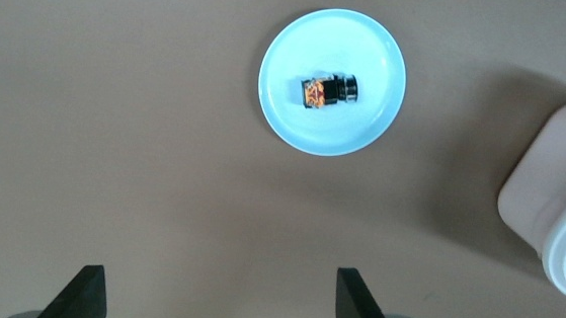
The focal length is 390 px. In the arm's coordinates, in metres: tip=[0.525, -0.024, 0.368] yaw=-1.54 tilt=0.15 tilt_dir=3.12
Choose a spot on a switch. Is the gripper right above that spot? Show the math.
Switch: at (328, 89)
Going straight down, the gripper lands at: (239, 120)
Gap right in the image ≈ 0.112 m
Gap up in the image ≈ 0.045 m
Image right, in the arm's axes = (cos(yaw), sin(yaw)) = (cos(-1.54), sin(-1.54)) = (0.031, -1.000)
Image up, in the arm's axes = (-sin(yaw), cos(yaw)) = (1.000, 0.031)
Move = gap right × image right + gap up × image up = 0.112 × (0.031, -1.000) + 0.045 × (1.000, 0.031) = (0.048, -0.111) m
Target = tip + move = (0.525, -0.024) + (0.048, -0.111) = (0.573, -0.135) m
Length of the move = √(0.048² + (-0.111)²) = 0.121 m
Lined up (within 0.02 m)? 0.121 ≥ 0.02, so no
